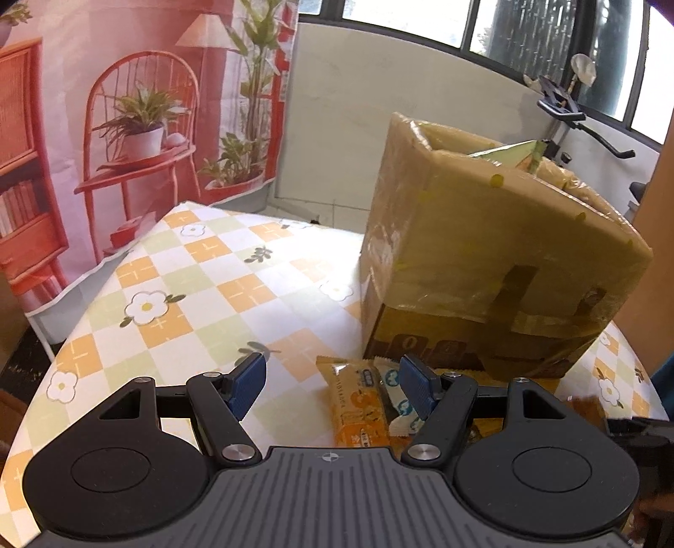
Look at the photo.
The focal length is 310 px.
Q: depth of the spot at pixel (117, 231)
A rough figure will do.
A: 79 centimetres
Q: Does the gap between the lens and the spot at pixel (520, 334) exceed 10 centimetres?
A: yes
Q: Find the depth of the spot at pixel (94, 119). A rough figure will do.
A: 54 centimetres
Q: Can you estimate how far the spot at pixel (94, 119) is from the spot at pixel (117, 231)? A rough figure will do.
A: 36 centimetres
